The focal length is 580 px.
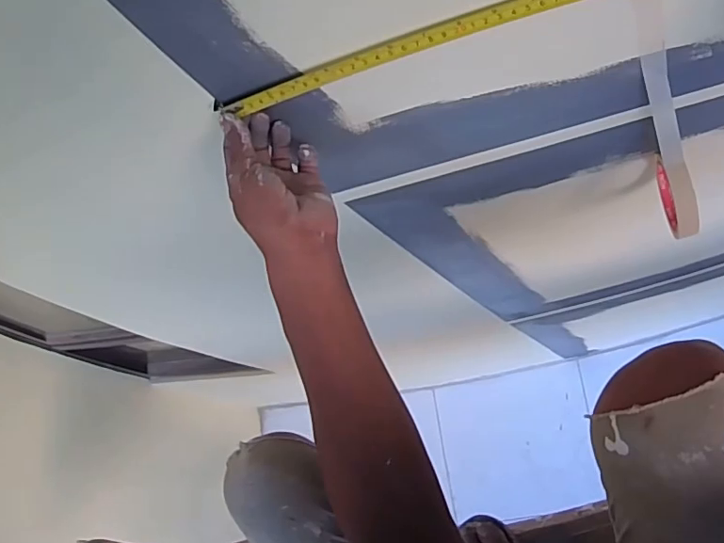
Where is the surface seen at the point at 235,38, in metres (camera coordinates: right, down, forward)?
(-0.092, -0.152, 0.367)

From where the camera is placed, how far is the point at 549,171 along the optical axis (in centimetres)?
57.2

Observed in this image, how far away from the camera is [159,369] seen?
1.645m

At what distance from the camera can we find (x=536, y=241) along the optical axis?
76.1 centimetres

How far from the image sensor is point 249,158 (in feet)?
1.361

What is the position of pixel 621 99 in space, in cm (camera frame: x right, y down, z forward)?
(21.9, -14.2, 43.8)

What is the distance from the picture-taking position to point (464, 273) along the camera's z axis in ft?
2.806

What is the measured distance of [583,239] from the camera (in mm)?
765

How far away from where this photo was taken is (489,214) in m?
0.663

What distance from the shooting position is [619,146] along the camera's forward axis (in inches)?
20.69

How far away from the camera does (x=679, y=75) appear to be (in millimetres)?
410

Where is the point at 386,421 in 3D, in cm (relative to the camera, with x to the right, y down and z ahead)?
(1.3, 10.7, 40.3)
